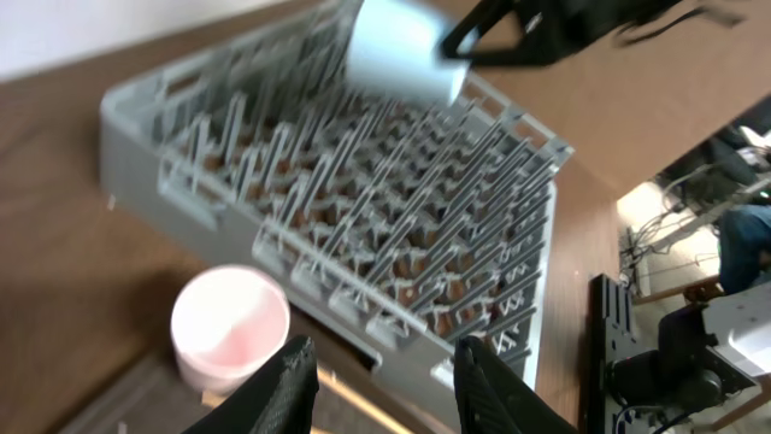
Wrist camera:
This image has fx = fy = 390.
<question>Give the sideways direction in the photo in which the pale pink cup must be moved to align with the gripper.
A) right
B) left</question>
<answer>A</answer>
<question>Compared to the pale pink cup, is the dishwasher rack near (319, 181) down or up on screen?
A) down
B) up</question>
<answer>B</answer>
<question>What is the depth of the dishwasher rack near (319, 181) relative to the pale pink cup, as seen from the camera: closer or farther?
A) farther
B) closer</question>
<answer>A</answer>
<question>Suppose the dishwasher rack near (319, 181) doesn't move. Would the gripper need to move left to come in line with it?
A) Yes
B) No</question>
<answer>A</answer>
